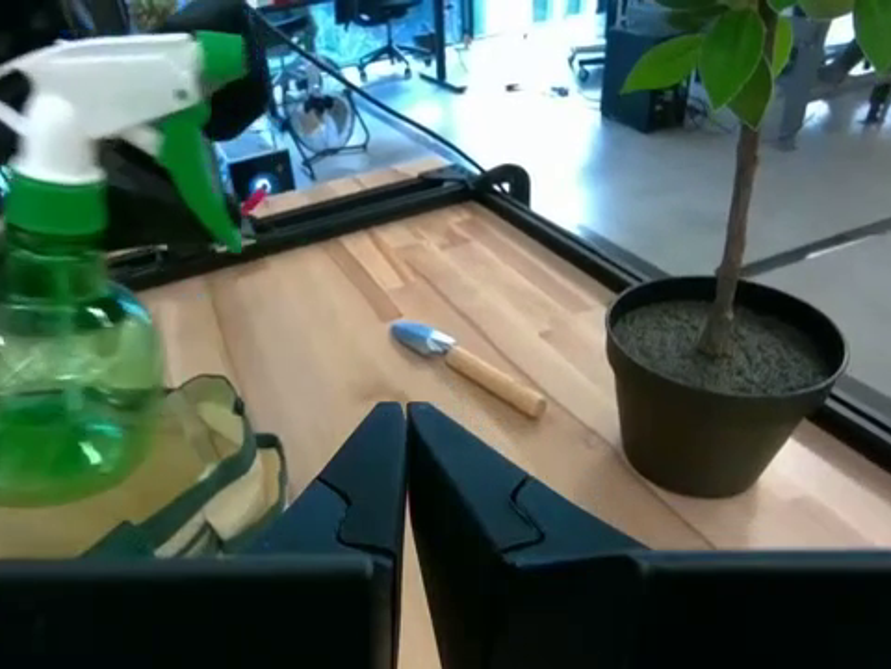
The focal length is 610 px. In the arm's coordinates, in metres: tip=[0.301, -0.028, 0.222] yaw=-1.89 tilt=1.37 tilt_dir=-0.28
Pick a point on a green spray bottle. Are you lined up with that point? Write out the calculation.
Green spray bottle: at (39, 354)
Where the gripper would land if lowered vertically: below the image
Offset right in the image ≈ -0.134 m
Offset up in the image ≈ 0.099 m
Image right, in the arm's axes = (cos(yaw), sin(yaw)) = (cos(-1.89), sin(-1.89)) = (-0.314, -0.949)
Image up, in the arm's axes = (-sin(yaw), cos(yaw)) = (0.949, -0.314)
Move = offset right × image right + offset up × image up = -0.134 × (-0.314, -0.949) + 0.099 × (0.949, -0.314) = (0.136, 0.096) m
New position = tip + move = (0.301, -0.028) + (0.136, 0.096) = (0.437, 0.068) m
Length of the move = √(0.136² + 0.096²) = 0.166 m
Lined up (within 0.02 m)? 0.166 ≥ 0.02, so no
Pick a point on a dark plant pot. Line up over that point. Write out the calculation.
Dark plant pot: at (704, 437)
Where the gripper would land if lowered vertically: below the image
Offset right in the image ≈ 0.149 m
Offset up in the image ≈ 0.162 m
Image right, in the arm's axes = (cos(yaw), sin(yaw)) = (cos(-1.89), sin(-1.89)) = (-0.314, -0.949)
Image up, in the arm's axes = (-sin(yaw), cos(yaw)) = (0.949, -0.314)
Move = offset right × image right + offset up × image up = 0.149 × (-0.314, -0.949) + 0.162 × (0.949, -0.314) = (0.107, -0.192) m
New position = tip + move = (0.301, -0.028) + (0.107, -0.192) = (0.408, -0.220) m
Length of the move = √(0.107² + (-0.192)²) = 0.220 m
Lined up already (within 0.02 m)? 0.220 ≥ 0.02, so no
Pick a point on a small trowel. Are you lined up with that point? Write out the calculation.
Small trowel: at (427, 341)
Where the gripper would land if lowered vertically: below the image
Offset right in the image ≈ 0.012 m
Offset up in the image ≈ 0.347 m
Image right, in the arm's axes = (cos(yaw), sin(yaw)) = (cos(-1.89), sin(-1.89)) = (-0.314, -0.949)
Image up, in the arm's axes = (-sin(yaw), cos(yaw)) = (0.949, -0.314)
Move = offset right × image right + offset up × image up = 0.012 × (-0.314, -0.949) + 0.347 × (0.949, -0.314) = (0.326, -0.120) m
New position = tip + move = (0.301, -0.028) + (0.326, -0.120) = (0.627, -0.148) m
Length of the move = √(0.326² + (-0.120)²) = 0.347 m
Lined up (within 0.02 m)? 0.347 ≥ 0.02, so no
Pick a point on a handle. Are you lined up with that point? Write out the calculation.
Handle: at (522, 398)
Where the gripper would land if lowered vertically: below the image
Offset right in the image ≈ 0.072 m
Offset up in the image ≈ 0.265 m
Image right, in the arm's axes = (cos(yaw), sin(yaw)) = (cos(-1.89), sin(-1.89)) = (-0.314, -0.949)
Image up, in the arm's axes = (-sin(yaw), cos(yaw)) = (0.949, -0.314)
Move = offset right × image right + offset up × image up = 0.072 × (-0.314, -0.949) + 0.265 × (0.949, -0.314) = (0.229, -0.152) m
New position = tip + move = (0.301, -0.028) + (0.229, -0.152) = (0.530, -0.180) m
Length of the move = √(0.229² + (-0.152)²) = 0.275 m
Lined up (within 0.02 m)? 0.275 ≥ 0.02, so no
